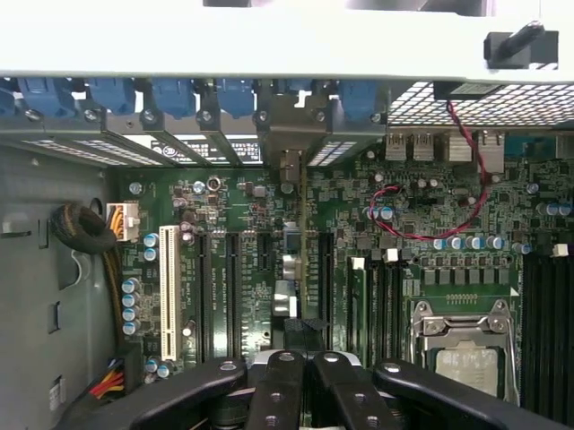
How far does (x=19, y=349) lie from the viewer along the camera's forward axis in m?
0.151

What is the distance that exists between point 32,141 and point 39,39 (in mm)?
70

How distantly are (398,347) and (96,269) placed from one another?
204mm

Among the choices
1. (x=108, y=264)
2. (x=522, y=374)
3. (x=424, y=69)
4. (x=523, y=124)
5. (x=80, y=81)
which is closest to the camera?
(x=424, y=69)

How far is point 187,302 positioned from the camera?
0.234 meters

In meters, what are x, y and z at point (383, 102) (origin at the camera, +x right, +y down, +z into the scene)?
(0.035, -0.042, 0.127)

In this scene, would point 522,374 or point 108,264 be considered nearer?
point 108,264

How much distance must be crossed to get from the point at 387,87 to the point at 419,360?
0.628 ft

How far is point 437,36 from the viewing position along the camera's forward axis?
8.8 centimetres

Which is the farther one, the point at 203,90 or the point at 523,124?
the point at 523,124

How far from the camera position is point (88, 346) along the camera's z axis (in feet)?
0.673

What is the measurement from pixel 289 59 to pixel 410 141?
0.160 meters

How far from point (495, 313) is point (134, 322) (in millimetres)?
245

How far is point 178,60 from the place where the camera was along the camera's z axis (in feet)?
0.277

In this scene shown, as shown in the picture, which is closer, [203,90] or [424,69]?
[424,69]

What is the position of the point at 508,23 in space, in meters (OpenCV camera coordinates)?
(0.057, -0.050, 0.089)

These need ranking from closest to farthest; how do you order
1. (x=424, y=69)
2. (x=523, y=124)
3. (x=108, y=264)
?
(x=424, y=69) → (x=523, y=124) → (x=108, y=264)

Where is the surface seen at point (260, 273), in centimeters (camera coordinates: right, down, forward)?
(-1.7, 3.7, 23.7)

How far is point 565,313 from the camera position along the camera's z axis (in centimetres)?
24.5

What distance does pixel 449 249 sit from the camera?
241 millimetres

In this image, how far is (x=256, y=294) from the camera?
0.238 m

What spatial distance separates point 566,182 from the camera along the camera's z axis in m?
0.245
